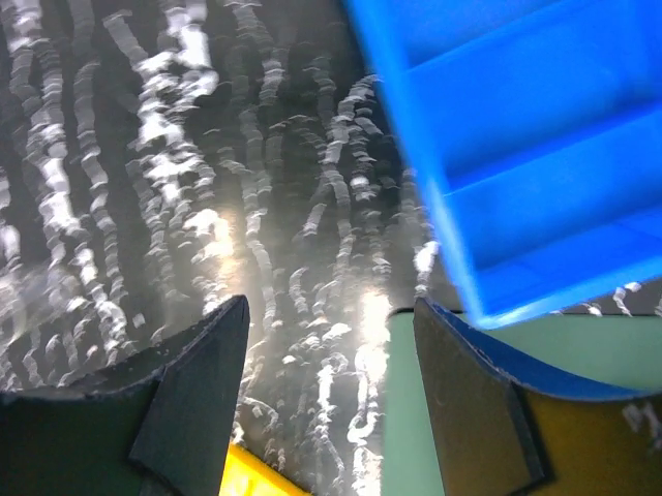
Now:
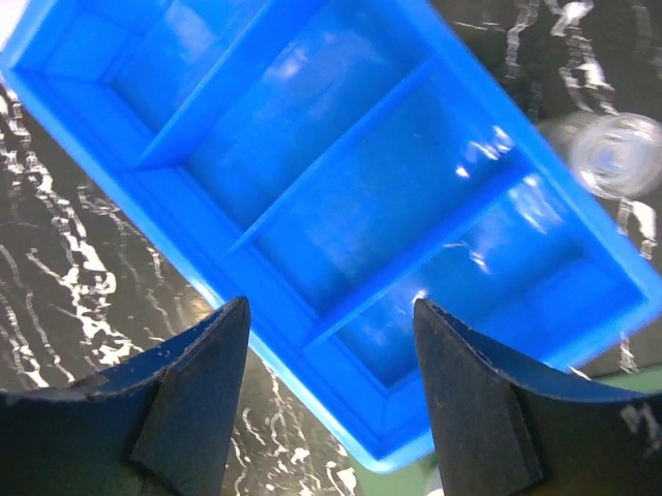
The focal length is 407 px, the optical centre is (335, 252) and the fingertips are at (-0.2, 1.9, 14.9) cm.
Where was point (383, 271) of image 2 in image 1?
[521, 155]
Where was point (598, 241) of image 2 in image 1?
out of view
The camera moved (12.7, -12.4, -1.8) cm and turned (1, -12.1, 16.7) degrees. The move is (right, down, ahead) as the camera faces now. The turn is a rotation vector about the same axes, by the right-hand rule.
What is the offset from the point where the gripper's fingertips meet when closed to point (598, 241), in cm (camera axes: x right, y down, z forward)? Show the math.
Same point in image 1: out of view, so can't triangulate
Depth by eye ≈ 20.2 cm
Right of the camera ≈ 13.3 cm
Down from the camera ≈ -0.6 cm
From the fingertips = (right, down, depth) - fingertips = (13.3, -0.6, 20.2) - (-0.2, 1.9, 14.9) = (13.5, -2.5, 5.3) cm
Between the fingers? no
